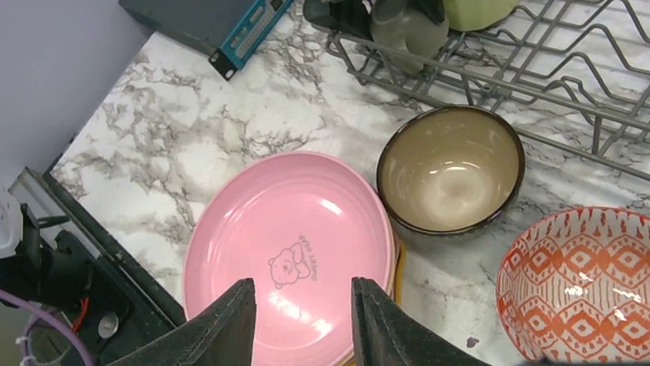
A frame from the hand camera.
Operator: Horizontally in the image, is the brown bowl at <452, 166> on the left or the right of the pink plate at <298, 225>?
Robot: right
Operator: To reach the pink plate at <298, 225> in this image, which way should the brown bowl at <452, 166> go vertically?
Robot: down
Operator: Will moving the gripper forward by 0.1 m undershoot the pink plate at <298, 225> at the fingertips? Return a boolean.
Robot: true
Operator: With a forward move of 0.1 m, do the fingertips end up beyond where they'd be level with the brown bowl at <452, 166>? Return a boolean.
Robot: false
